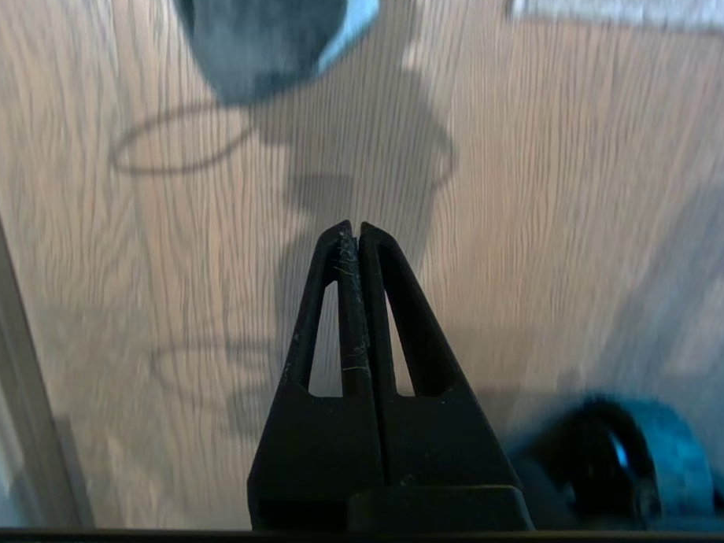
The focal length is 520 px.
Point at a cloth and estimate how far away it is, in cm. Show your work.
Position in the image: (265, 31)
Edges: (188, 40), (357, 40)
Size in pixels = 357 - 188 = 169 px
True size ≈ 12.0 cm
Depth = focal length × true size / size in pixels = 520 × 12.0 / 169 = 36.9 cm
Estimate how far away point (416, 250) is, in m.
0.47
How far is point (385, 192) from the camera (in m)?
0.44
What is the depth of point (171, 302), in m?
0.49
